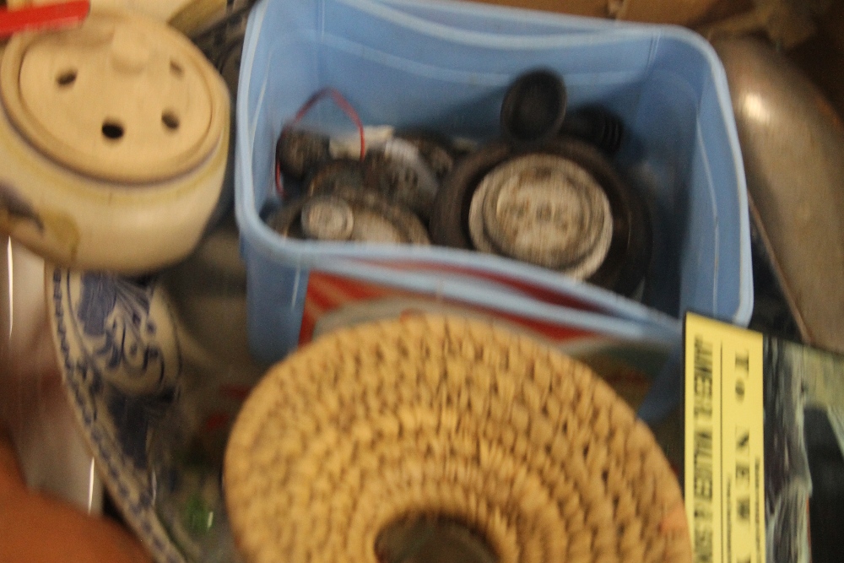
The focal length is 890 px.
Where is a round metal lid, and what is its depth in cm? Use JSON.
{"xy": [348, 219], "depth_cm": 37.2}
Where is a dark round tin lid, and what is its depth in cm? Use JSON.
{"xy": [533, 107], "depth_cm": 39.3}
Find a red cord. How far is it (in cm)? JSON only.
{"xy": [307, 109], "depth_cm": 42.4}
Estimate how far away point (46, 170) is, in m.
0.31
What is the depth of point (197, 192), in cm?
33.6
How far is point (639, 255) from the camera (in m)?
0.38
